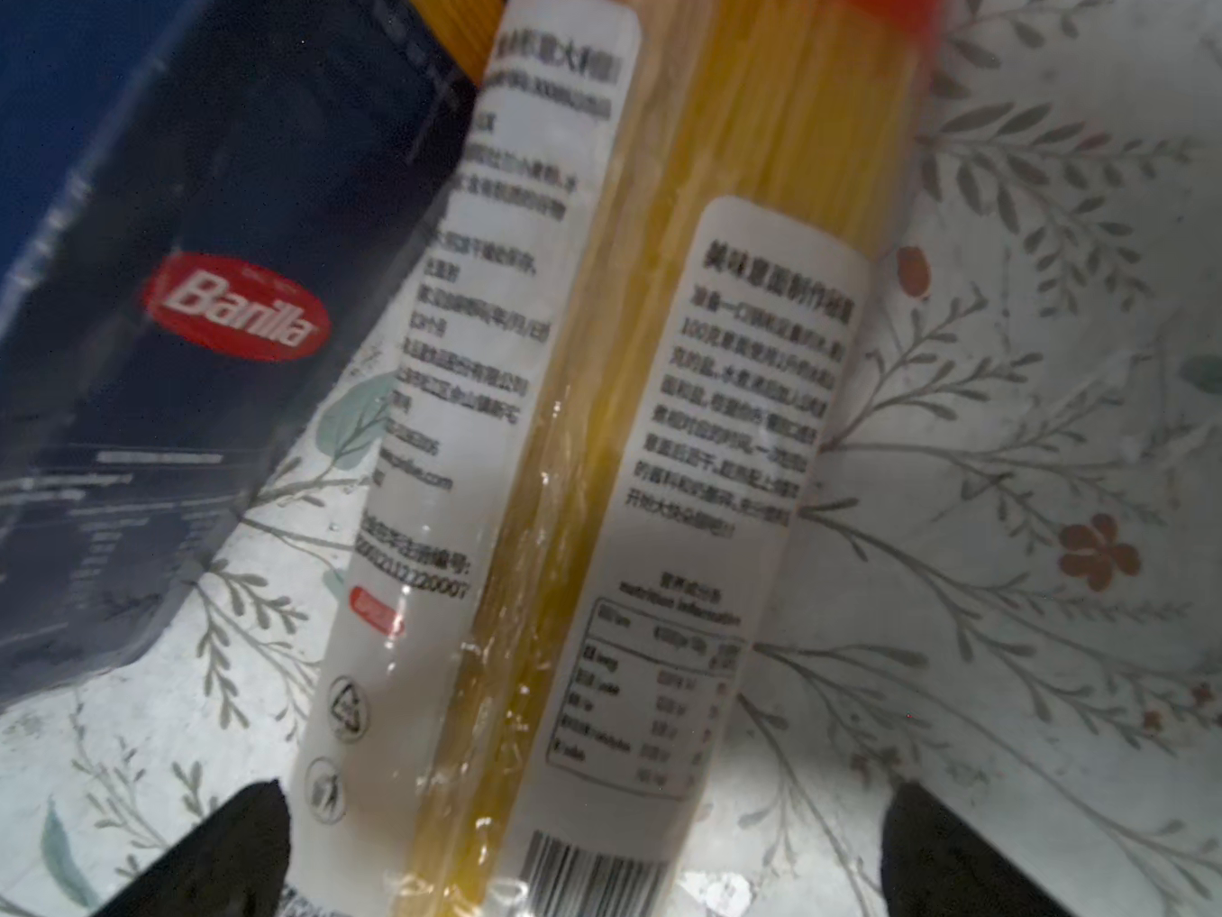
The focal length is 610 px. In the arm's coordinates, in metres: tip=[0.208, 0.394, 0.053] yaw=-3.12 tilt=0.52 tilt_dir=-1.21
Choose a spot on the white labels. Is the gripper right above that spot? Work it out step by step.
White labels: at (743, 395)
Where the gripper would land: (589, 786)
Offset right in the picture ≈ 0.025 m
Offset up in the picture ≈ 0.062 m
Picture right, in the arm's axes = (cos(yaw), sin(yaw)) = (cos(-3.12), sin(-3.12)) = (-1.000, -0.022)
Picture up, in the arm's axes = (-sin(yaw), cos(yaw)) = (0.022, -1.000)
Move = offset right × picture right + offset up × picture up = 0.025 × (-1.000, -0.022) + 0.062 × (0.022, -1.000) = (-0.024, -0.063) m
Goal = tip + move = (0.208, 0.394) + (-0.024, -0.063) = (0.184, 0.331) m
Length of the move = √((-0.024)² + (-0.063)²) = 0.067 m
Lined up (within 0.02 m)? 0.067 ≥ 0.02, so no
